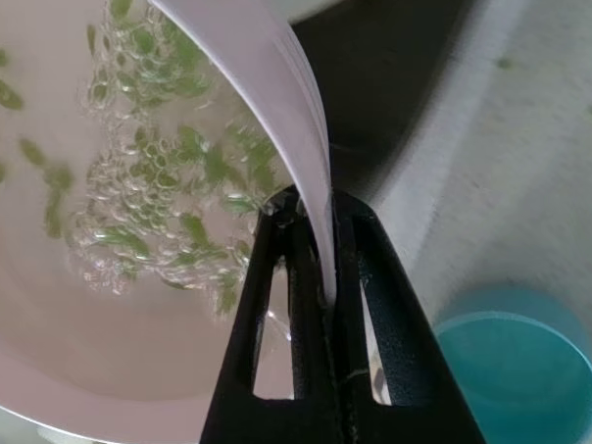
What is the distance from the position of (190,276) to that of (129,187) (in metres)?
0.03

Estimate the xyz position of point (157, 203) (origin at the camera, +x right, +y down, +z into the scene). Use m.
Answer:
(-0.035, -0.005, 0.158)

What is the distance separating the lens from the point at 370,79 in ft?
0.81

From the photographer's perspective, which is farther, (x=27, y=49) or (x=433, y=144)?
(x=433, y=144)

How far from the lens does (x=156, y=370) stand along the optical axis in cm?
16.2

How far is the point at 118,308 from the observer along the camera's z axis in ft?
0.55

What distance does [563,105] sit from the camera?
0.38m

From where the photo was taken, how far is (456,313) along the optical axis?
42.7 cm

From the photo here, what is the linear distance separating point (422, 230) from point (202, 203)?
0.30 m

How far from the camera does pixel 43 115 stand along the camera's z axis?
15.4cm

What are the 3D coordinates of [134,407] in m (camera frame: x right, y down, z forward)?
(-0.042, 0.047, 0.158)

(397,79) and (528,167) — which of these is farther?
(528,167)

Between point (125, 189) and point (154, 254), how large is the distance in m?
0.02

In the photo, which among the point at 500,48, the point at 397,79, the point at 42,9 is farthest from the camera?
the point at 500,48

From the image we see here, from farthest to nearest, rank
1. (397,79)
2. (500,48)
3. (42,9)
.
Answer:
(500,48) > (397,79) > (42,9)

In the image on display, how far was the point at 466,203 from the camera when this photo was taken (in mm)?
420

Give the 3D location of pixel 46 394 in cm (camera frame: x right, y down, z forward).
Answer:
(-6.5, 4.5, 15.8)

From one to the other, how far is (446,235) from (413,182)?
44 millimetres

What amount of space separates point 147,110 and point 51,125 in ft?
0.09

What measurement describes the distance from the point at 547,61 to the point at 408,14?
17.5 cm

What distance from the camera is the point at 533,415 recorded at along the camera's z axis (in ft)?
1.40

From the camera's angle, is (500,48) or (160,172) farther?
(500,48)

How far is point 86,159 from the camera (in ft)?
0.52
